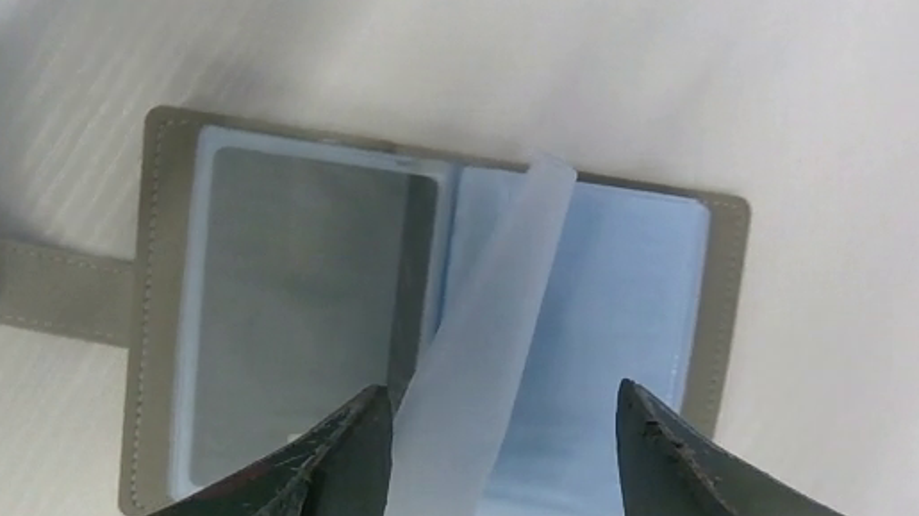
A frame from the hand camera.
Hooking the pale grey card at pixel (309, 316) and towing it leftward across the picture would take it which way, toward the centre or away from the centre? away from the centre
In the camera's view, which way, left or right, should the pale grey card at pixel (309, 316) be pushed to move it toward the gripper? right
